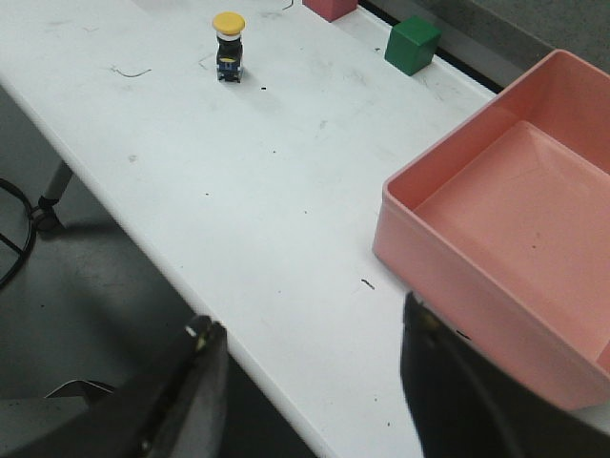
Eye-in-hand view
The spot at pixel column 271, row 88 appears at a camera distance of 60.1 cm.
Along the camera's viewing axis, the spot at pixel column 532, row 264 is 48.1 cm out.
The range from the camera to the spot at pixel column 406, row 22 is 62.1 cm.
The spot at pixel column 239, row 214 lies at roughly 48.9 cm from the camera.
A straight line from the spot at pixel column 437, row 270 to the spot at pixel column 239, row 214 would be 20.7 cm long.
